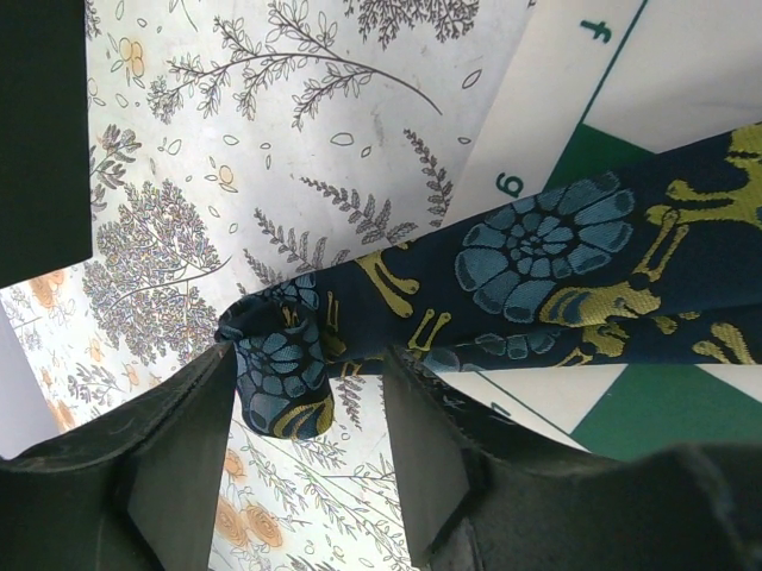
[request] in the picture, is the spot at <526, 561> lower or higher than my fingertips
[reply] Lower
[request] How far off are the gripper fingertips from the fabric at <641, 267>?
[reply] Approx. 0.086m
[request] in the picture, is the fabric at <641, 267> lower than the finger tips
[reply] No
